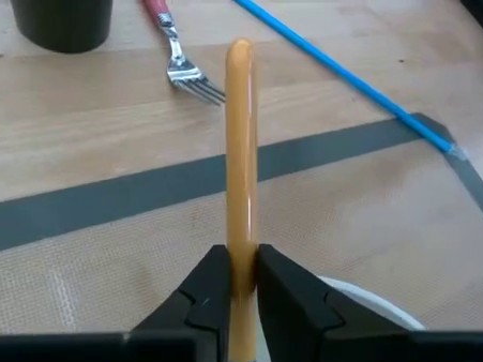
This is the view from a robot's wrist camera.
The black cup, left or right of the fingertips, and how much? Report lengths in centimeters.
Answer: Left: 9.7 cm
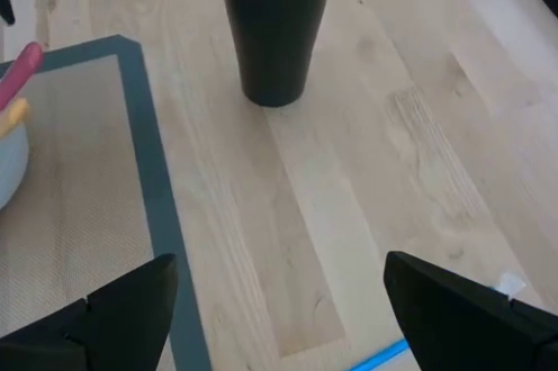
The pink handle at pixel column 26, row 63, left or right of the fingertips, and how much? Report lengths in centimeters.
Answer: Left: 14.6 cm
